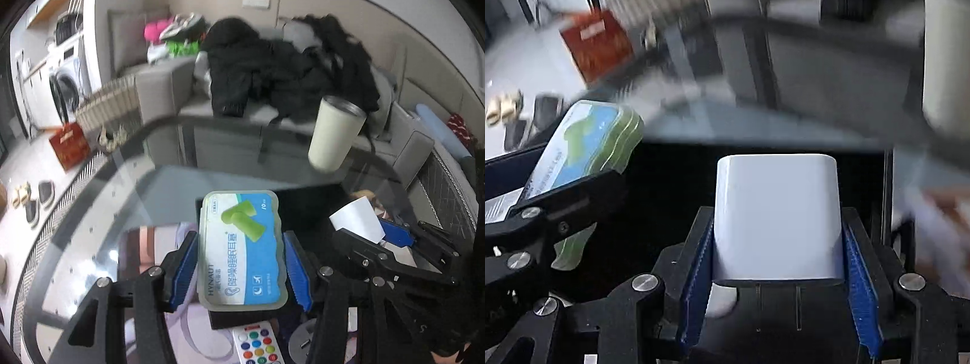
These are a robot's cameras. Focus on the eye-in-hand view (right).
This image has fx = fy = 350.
1. Let me know the depth of the white charger block near (778, 221). Report lengths in cm. A rough figure will do.
Maybe 10 centimeters.
2. Jaw opening for the white charger block near (778, 221) (cm)? A rough figure will do.
About 4 centimeters.
3. how far apart the white charger block near (778, 221) and the black box near (676, 193)
Report lengths in cm. A rough figure will do.
Close to 15 centimeters.
4. Can you tell how far the black box near (676, 193) is from the camera (cm)? A rough figure will do.
About 24 centimeters.
